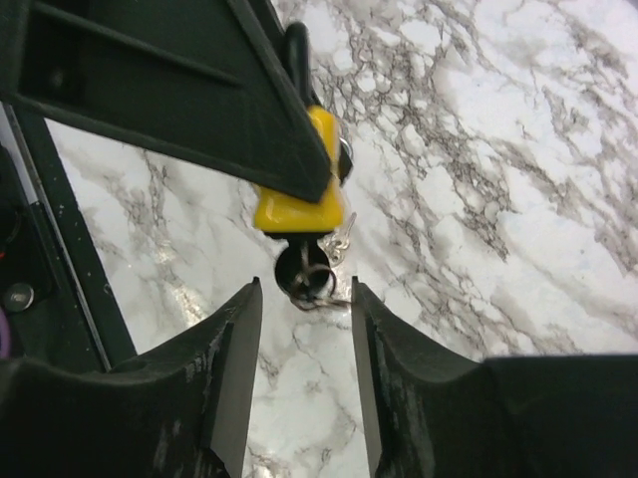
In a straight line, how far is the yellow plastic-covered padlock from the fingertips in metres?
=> 0.05
